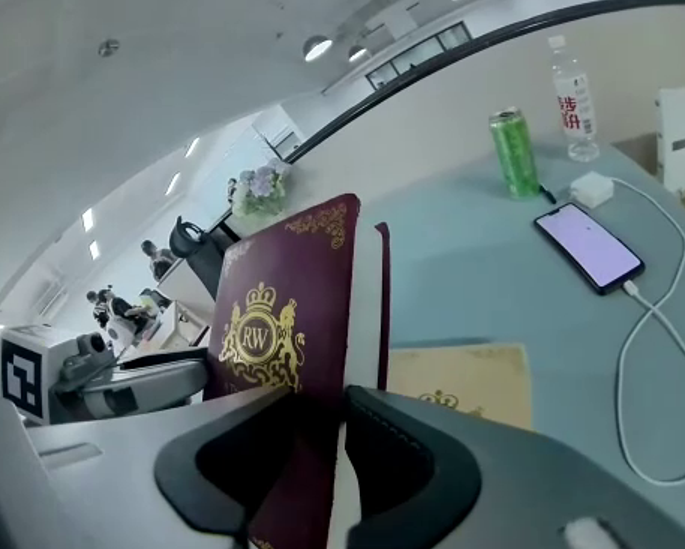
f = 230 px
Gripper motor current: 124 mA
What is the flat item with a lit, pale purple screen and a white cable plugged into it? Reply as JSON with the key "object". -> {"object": "smartphone"}
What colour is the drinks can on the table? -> The drinks can is green.
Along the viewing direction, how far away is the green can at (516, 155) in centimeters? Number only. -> 28.4
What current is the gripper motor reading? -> 124 mA
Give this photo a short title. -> Gripper at a maroon book
